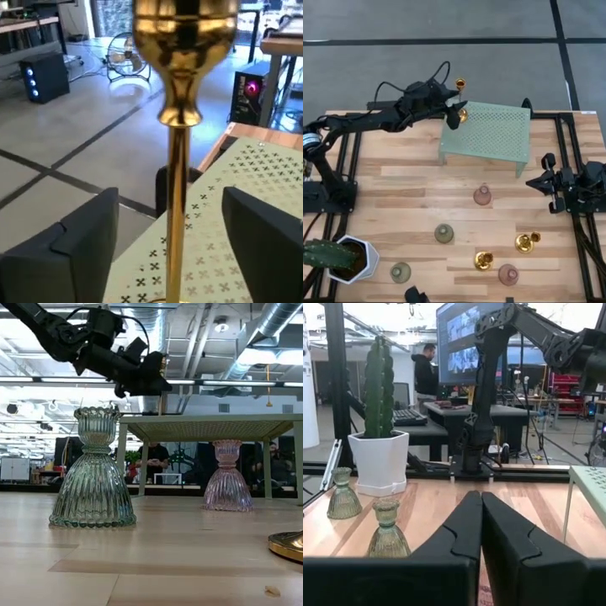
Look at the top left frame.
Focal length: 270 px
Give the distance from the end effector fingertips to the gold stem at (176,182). 0.9 inches.
